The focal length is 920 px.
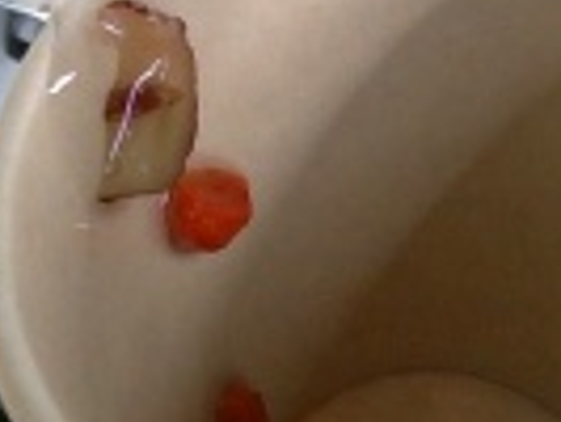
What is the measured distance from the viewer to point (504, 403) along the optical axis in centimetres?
16.0

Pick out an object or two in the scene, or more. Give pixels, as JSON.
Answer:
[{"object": "tilted paper cup", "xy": [499, 284]}]

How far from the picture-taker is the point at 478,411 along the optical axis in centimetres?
15.9

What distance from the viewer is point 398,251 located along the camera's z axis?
0.14 m

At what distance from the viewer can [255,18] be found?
9.6cm

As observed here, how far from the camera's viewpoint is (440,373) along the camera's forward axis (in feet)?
0.54
